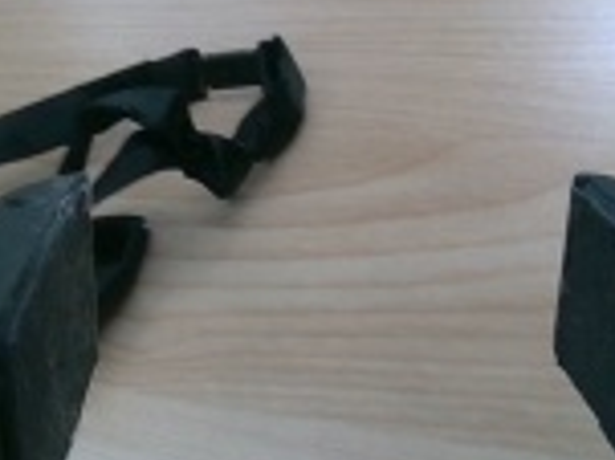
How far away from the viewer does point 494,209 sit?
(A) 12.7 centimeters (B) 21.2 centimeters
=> (B)
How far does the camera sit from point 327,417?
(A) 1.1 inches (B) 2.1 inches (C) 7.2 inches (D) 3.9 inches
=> (C)
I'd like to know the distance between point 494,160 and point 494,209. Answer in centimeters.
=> 1.6 centimeters.
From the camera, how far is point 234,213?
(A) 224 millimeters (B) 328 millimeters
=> (A)
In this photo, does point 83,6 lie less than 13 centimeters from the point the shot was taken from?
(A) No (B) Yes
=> (A)
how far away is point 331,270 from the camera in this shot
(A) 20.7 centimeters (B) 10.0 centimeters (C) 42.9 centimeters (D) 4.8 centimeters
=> (A)
